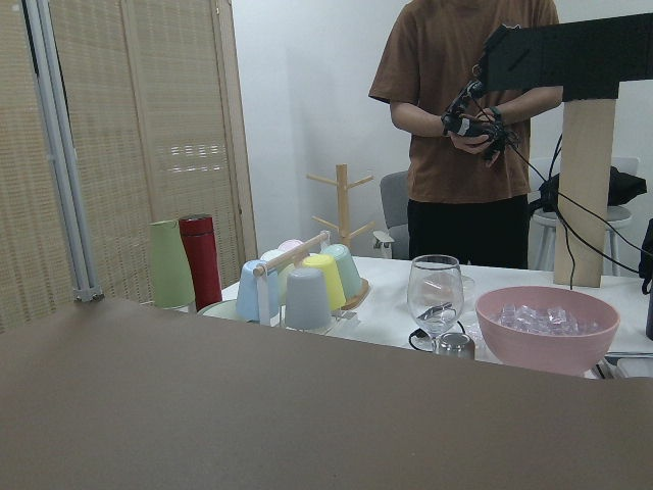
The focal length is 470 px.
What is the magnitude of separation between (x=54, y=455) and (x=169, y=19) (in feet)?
5.23

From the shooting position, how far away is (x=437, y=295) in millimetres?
622

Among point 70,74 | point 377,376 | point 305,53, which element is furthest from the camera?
point 305,53

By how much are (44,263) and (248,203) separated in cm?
104.3

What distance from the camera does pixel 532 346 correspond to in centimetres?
63.3

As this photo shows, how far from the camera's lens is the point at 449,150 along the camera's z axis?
4.702 ft

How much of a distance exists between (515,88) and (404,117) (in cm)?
46.0

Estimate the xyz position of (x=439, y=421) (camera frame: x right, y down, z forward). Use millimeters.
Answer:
(108, 166, 455)

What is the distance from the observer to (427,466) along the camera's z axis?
0.40 meters

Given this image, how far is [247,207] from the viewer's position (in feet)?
7.17

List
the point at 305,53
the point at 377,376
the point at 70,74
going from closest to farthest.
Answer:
the point at 377,376, the point at 70,74, the point at 305,53

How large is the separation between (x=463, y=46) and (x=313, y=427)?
4.028 feet

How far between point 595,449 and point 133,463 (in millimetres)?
403

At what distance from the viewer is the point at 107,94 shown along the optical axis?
145.5 cm

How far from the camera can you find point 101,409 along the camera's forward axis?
51.1 centimetres

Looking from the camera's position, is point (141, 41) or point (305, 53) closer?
point (141, 41)

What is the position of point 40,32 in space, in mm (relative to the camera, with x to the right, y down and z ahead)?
(-433, -326, 712)

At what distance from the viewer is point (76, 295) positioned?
82.6 centimetres

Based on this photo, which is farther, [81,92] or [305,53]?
[305,53]

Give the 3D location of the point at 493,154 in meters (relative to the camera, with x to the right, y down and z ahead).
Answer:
(0.460, -0.258, 1.315)

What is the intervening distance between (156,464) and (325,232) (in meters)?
0.58

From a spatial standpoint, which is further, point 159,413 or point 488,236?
point 488,236

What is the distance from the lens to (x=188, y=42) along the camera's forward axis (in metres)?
1.74
